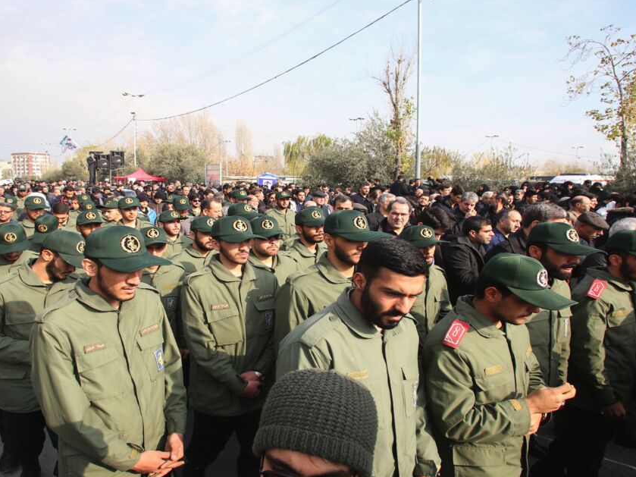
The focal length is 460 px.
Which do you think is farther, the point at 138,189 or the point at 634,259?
the point at 138,189

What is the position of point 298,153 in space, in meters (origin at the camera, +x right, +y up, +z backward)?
(-3.19, 12.88, -69.86)

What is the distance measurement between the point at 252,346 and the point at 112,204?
185 inches

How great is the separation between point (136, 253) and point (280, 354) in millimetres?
974

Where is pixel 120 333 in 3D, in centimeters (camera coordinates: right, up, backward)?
(-107, -51, -239)

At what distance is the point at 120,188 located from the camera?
20.7 m

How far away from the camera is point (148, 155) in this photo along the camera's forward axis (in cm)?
5114

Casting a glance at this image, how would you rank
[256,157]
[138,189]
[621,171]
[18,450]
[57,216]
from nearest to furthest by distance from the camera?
[18,450] < [57,216] < [621,171] < [138,189] < [256,157]

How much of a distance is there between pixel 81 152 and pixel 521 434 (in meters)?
74.2

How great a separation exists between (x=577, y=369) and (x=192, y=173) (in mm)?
43856

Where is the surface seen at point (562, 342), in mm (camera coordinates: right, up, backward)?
(1613, -694, -3307)

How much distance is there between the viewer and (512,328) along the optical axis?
2.67m

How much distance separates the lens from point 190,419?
15.6ft

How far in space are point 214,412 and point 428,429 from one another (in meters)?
1.58

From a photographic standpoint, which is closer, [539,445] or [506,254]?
[506,254]

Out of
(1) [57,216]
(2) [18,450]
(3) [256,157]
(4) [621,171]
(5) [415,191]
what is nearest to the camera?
(2) [18,450]

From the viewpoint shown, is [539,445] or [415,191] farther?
[415,191]

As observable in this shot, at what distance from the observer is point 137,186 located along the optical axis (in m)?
21.9

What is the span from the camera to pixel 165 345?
2.83 meters

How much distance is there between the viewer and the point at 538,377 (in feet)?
9.83

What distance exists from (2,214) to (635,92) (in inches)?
904

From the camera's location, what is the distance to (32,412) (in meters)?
3.27

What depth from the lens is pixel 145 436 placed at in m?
2.47
